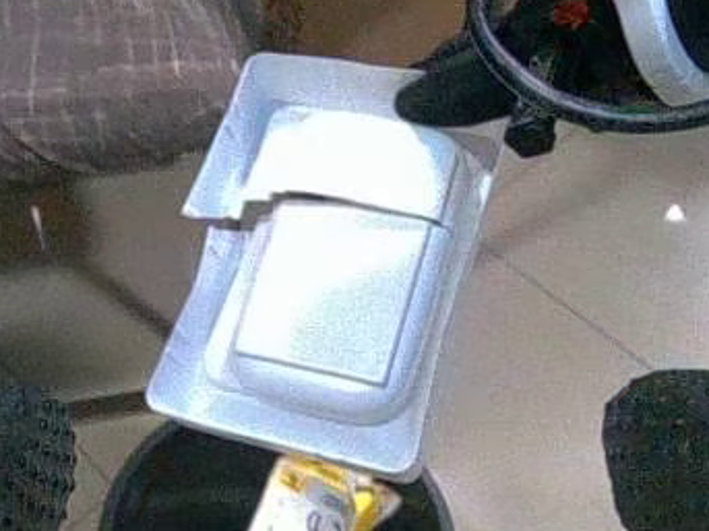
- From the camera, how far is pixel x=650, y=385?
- 10.0cm
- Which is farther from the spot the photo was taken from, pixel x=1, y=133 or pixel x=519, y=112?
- pixel x=1, y=133
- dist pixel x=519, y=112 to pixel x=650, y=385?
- 18.3cm
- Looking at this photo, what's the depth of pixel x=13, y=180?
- 58.2cm
